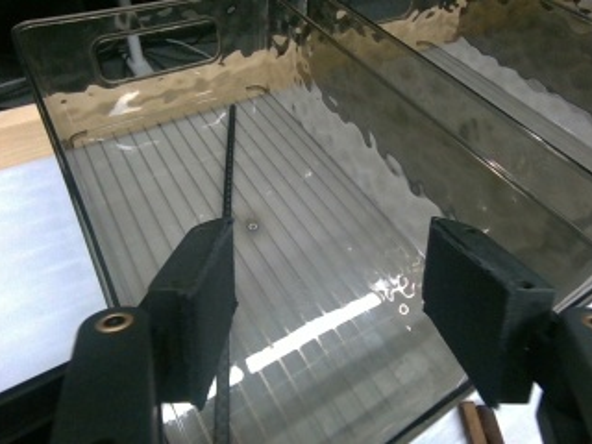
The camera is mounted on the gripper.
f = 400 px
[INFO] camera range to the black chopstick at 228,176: 10.0 inches
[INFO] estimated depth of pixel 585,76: 11.7 inches
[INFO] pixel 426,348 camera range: 7.6 inches
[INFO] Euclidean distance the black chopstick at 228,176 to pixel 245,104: 3.1 inches
